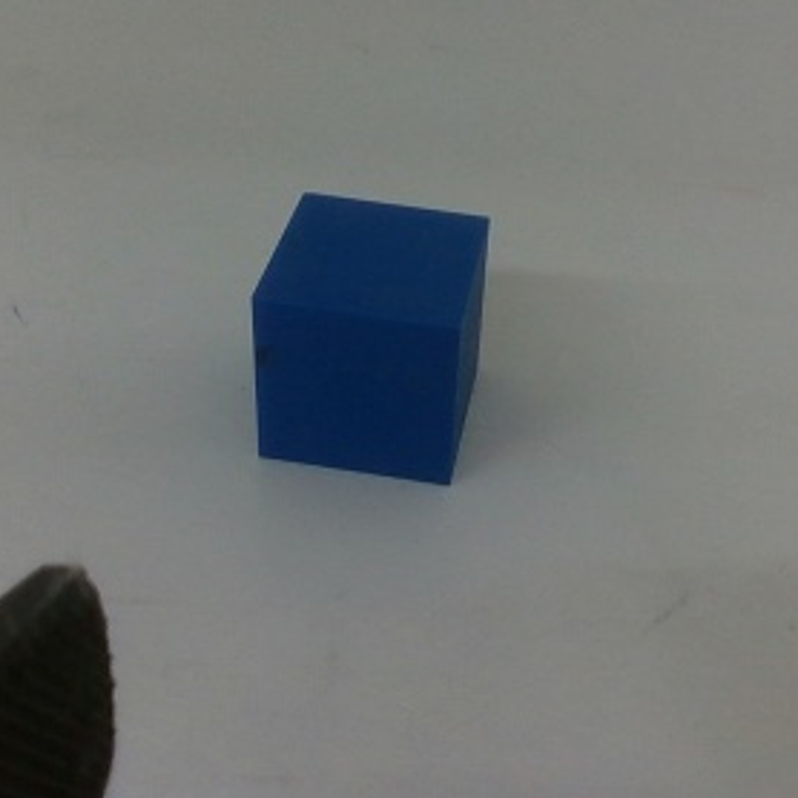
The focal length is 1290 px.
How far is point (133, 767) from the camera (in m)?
0.253
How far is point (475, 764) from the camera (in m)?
0.257
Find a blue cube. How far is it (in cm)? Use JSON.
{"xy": [368, 334], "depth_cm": 29.9}
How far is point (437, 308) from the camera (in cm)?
29.9
